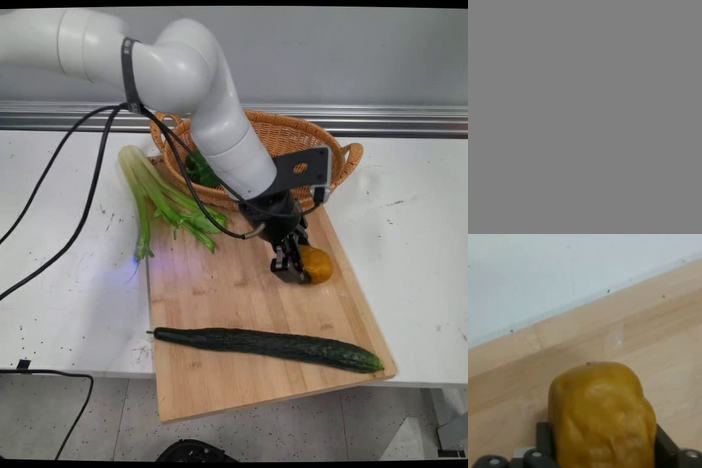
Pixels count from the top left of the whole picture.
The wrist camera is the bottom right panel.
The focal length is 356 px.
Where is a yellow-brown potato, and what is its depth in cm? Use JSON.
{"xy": [603, 425], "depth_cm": 14.7}
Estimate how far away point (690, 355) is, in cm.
24.9
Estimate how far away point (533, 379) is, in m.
0.244
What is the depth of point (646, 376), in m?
0.245
